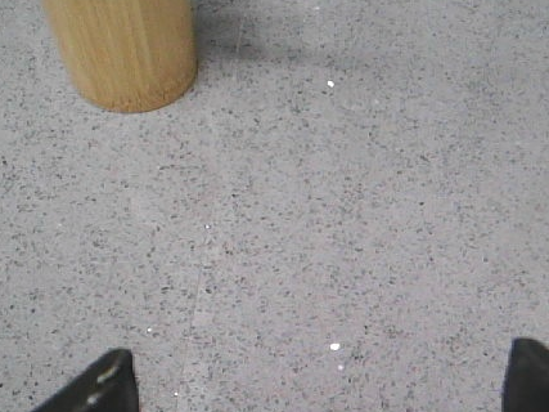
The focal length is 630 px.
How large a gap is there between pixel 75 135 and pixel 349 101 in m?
0.167

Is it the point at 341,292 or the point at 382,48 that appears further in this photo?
the point at 382,48

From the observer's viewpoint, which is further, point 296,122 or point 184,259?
point 296,122

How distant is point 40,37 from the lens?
0.426m

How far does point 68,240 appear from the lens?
13.46 inches

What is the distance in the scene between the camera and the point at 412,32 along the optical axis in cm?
44.1

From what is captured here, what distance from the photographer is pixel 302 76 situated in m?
0.414

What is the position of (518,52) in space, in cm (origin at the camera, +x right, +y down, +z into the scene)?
(16.9, -10.7, 43.2)

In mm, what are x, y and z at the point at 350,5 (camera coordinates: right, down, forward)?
(54, -143, 454)

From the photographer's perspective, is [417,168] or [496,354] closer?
[496,354]

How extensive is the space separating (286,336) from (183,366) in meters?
0.051

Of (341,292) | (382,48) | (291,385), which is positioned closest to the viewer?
(291,385)

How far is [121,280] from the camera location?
12.97 inches

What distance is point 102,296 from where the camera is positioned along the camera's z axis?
0.324 m

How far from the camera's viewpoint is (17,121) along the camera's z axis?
1.267 feet

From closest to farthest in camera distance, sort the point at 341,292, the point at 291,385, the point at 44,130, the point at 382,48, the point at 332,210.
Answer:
1. the point at 291,385
2. the point at 341,292
3. the point at 332,210
4. the point at 44,130
5. the point at 382,48

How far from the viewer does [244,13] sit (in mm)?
446

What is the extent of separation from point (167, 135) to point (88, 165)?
4.8 cm

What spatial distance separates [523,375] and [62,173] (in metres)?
0.311

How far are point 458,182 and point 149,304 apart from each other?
0.617ft

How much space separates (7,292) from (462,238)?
238 millimetres

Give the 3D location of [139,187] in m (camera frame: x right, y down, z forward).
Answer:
(-0.075, -0.010, 0.361)

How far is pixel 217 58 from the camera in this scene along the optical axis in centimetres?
42.0
